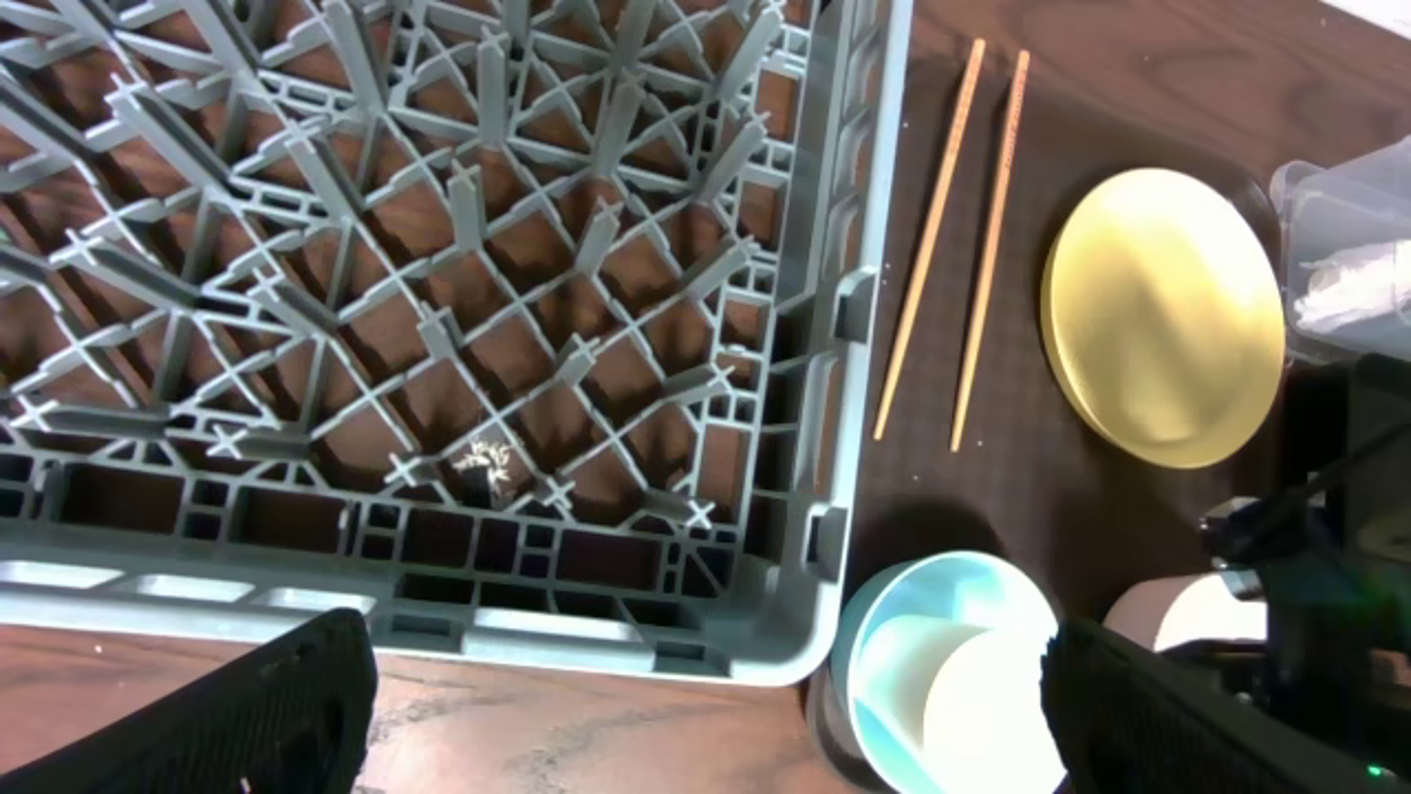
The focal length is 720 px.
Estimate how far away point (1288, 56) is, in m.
0.514
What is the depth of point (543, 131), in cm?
34.9
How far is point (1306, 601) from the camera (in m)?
0.283
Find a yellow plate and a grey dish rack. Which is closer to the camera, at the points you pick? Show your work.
Yellow plate: pixel (1162, 312), depth ≈ 44.9 cm
Grey dish rack: pixel (192, 530), depth ≈ 28.8 cm
Compare the depths: 28.8 < 44.9
Closer to the camera: grey dish rack
